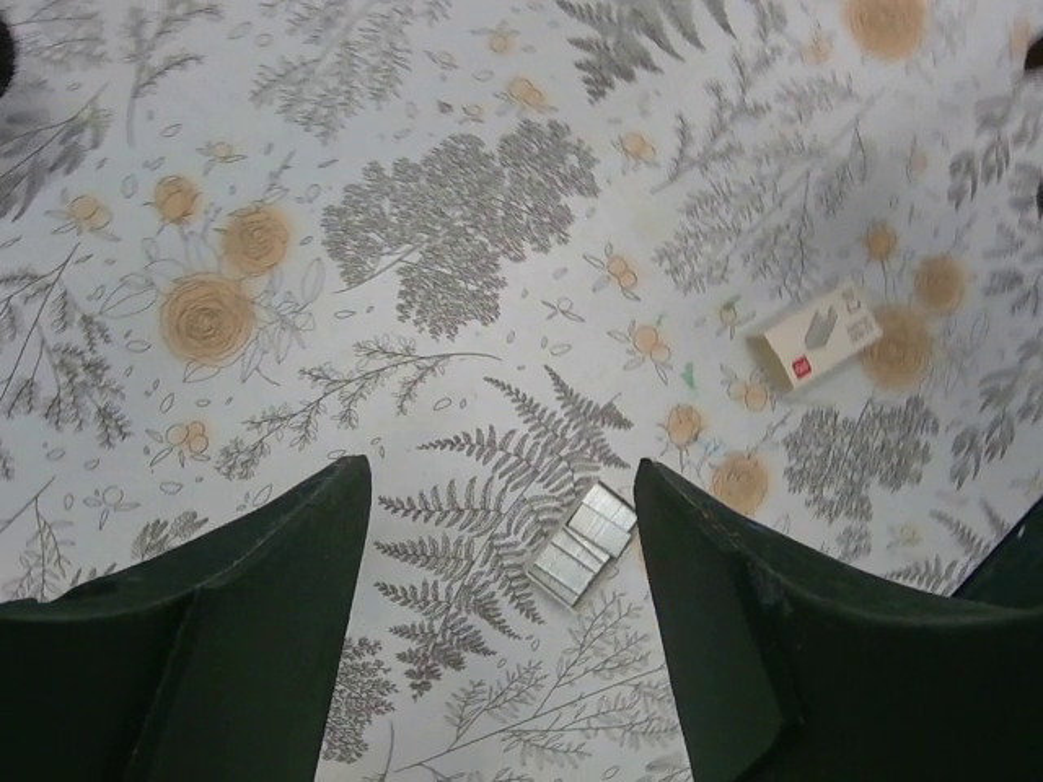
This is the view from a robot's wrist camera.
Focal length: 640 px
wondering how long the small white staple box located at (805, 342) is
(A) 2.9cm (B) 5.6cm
(B) 5.6cm
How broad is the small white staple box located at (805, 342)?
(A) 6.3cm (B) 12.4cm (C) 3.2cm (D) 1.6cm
(C) 3.2cm
